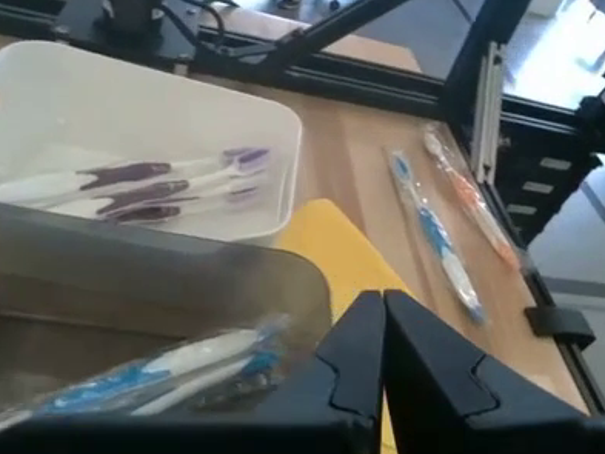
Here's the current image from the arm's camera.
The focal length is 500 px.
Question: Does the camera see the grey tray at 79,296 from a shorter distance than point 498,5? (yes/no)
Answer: Yes

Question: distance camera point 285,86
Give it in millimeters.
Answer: Roughly 539 millimeters

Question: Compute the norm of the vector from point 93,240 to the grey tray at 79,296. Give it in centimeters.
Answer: Roughly 4.7 centimeters

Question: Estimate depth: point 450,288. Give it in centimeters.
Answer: Roughly 39.1 centimeters

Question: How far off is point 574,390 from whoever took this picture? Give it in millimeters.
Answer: Roughly 349 millimeters

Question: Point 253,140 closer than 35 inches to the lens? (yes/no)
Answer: Yes

